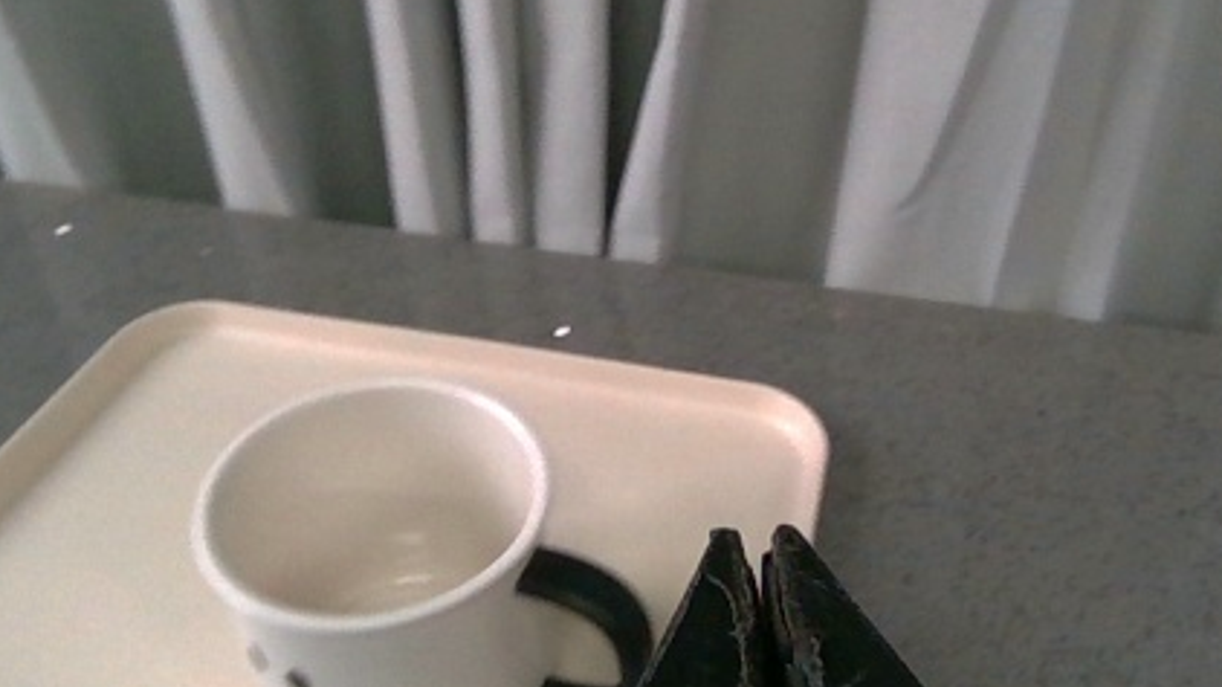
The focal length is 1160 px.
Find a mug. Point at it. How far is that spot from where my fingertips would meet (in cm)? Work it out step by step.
Where the fingertips would meet: pixel (754, 562), depth ~ 10.0 cm
Mug: pixel (369, 523), depth ~ 36.1 cm
Ahead = object depth - fingertip depth = 36.1 - 10.0 = 26.1 cm
Right of the fingertips ~ -10.0 cm
Down from the fingertips ~ 4.6 cm
Total distance = sqrt(ahead**2 + right**2 + down**2) = sqrt(26.1**2 + (-10.0)**2 + 4.6**2) = 28.3 cm
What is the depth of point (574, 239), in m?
0.57
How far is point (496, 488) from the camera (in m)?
0.34
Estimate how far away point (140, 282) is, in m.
0.56
